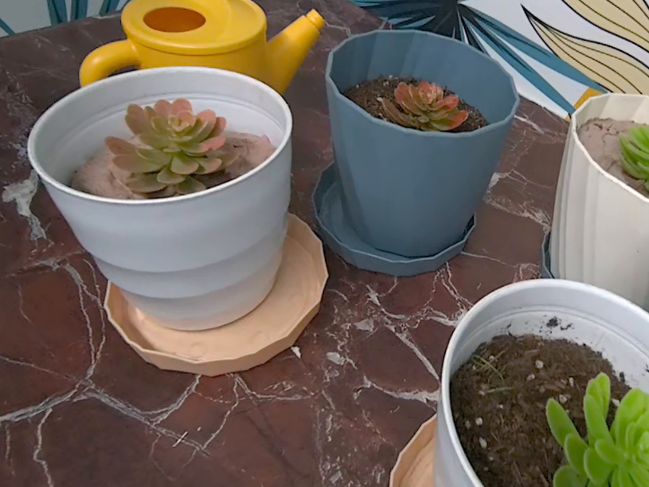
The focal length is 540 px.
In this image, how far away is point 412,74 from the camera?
17.01 inches

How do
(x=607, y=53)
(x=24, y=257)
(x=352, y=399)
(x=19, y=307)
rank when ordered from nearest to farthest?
(x=352, y=399)
(x=19, y=307)
(x=24, y=257)
(x=607, y=53)

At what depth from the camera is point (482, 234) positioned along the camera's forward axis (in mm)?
447

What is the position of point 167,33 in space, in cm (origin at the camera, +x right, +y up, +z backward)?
(-10.6, 14.4, -43.7)

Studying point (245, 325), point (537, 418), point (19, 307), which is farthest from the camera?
point (19, 307)

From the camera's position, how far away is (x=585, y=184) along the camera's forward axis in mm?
316

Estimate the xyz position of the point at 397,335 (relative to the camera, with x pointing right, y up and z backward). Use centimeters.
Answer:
(5.4, -6.0, -37.8)

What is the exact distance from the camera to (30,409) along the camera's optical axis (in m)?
0.357

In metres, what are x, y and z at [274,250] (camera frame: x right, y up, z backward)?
(-0.026, -0.004, -0.352)

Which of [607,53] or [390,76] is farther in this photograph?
[607,53]

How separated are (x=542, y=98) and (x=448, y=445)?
0.532 meters

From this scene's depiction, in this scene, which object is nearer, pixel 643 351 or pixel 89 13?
pixel 643 351

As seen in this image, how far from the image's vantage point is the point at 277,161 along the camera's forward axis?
304mm

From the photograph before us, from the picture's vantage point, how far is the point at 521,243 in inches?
17.27

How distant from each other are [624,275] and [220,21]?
338 millimetres

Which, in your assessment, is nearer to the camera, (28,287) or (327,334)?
(327,334)

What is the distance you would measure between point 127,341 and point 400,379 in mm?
164

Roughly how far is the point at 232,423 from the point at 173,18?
0.900ft

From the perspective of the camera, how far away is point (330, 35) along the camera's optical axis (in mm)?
688

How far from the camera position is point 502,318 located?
0.844 ft

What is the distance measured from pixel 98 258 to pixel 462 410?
204 mm

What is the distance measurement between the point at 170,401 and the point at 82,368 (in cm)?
5.7

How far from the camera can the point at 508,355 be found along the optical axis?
0.257 metres
